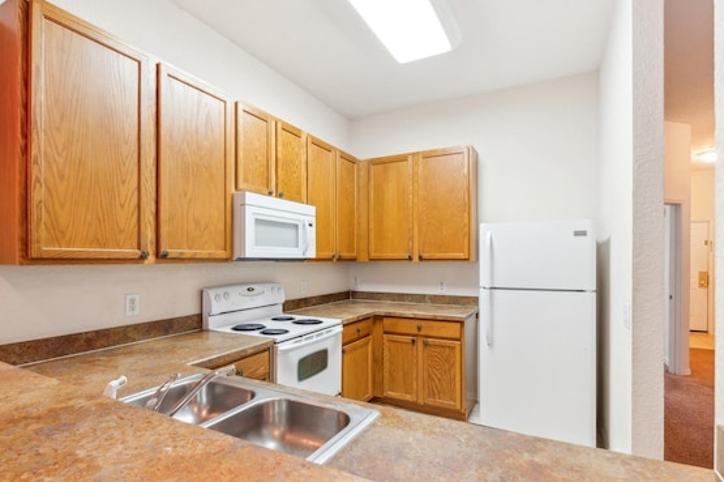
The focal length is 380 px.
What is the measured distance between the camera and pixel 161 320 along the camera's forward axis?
7.04 feet

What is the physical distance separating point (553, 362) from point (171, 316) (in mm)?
2486

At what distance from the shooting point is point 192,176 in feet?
6.59

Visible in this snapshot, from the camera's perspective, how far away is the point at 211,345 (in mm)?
1961

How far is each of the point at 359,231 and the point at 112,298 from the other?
7.32 ft

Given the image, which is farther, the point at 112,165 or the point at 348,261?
the point at 348,261

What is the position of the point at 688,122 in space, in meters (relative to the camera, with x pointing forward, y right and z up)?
(4.43, 3.70, 1.35)

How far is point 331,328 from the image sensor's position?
2616 mm

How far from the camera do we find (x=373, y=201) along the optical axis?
12.1ft

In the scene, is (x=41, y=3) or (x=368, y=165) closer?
(x=41, y=3)

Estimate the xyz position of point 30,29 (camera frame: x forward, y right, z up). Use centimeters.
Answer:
(137, -121, 77)

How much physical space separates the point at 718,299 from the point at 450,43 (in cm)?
225

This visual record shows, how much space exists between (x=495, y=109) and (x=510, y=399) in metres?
2.47

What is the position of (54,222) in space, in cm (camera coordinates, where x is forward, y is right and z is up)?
(142, -117, 7)

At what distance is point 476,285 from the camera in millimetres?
3530

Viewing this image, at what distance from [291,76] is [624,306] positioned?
2.87 m

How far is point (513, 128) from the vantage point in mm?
3454

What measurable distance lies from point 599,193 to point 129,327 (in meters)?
3.33

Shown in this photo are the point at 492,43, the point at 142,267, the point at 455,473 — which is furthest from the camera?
the point at 492,43

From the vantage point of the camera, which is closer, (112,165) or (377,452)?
(377,452)

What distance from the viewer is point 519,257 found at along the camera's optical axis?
9.00 ft

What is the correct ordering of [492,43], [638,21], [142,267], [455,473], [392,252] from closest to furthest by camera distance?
[455,473], [638,21], [142,267], [492,43], [392,252]

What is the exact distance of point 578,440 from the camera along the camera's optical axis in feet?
8.20
